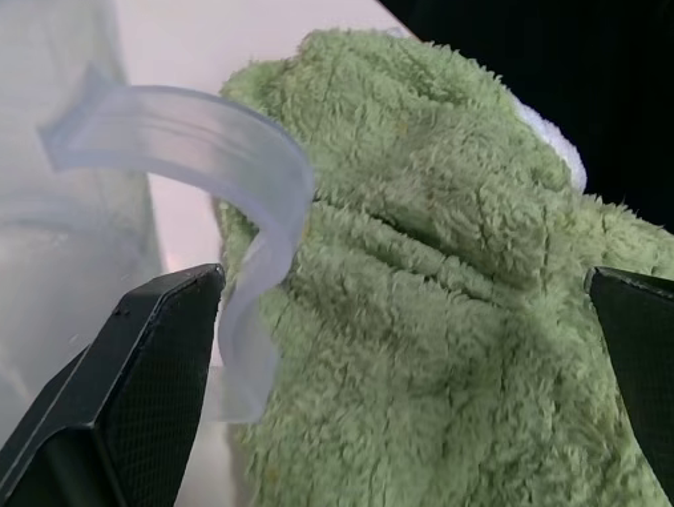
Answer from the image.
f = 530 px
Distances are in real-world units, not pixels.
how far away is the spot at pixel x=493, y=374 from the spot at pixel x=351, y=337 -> I'd say 0.03 m.
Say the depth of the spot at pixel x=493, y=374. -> Its depth is about 0.11 m.
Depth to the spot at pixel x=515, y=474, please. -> Somewhere near 0.10 m.
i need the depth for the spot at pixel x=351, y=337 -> Close to 0.12 m.
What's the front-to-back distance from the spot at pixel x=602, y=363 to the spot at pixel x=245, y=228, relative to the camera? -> Depth difference is 0.03 m.
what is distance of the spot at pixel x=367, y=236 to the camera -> I'd estimate 0.12 m.
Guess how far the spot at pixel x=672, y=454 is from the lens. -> It's about 0.08 m away.
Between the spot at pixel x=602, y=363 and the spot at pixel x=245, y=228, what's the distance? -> About 0.09 m.
